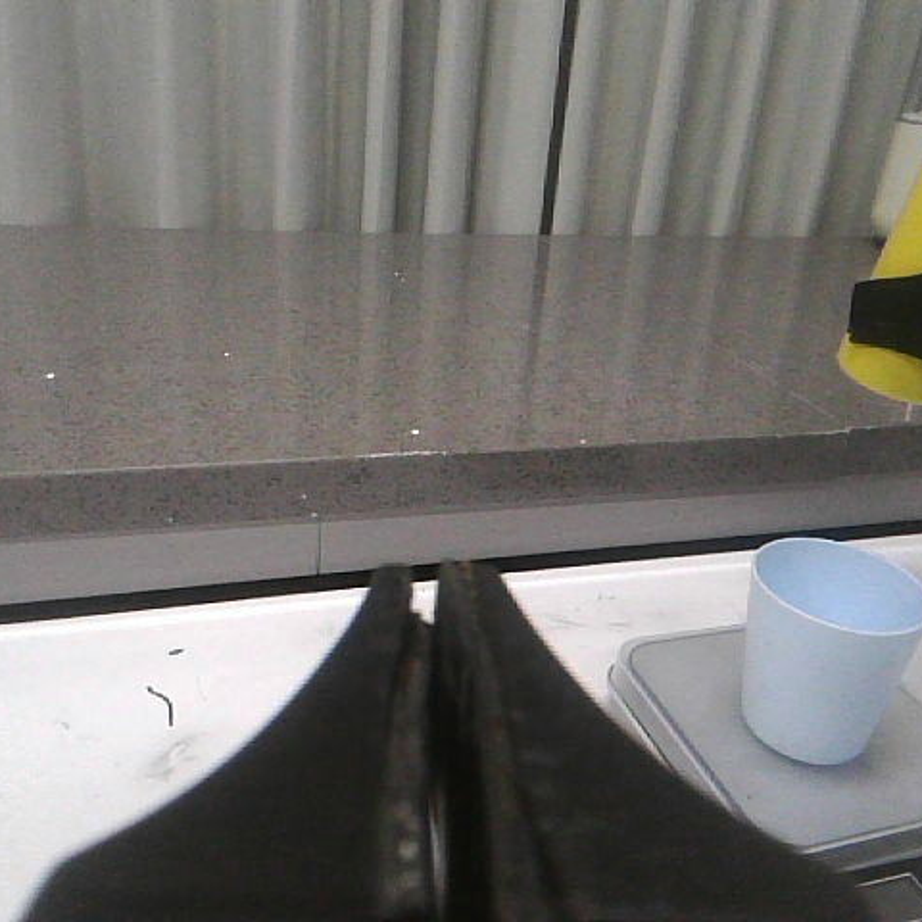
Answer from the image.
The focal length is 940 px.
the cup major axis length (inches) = 4.0
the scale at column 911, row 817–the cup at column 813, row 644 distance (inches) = 3.6
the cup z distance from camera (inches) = 15.7
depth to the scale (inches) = 16.2
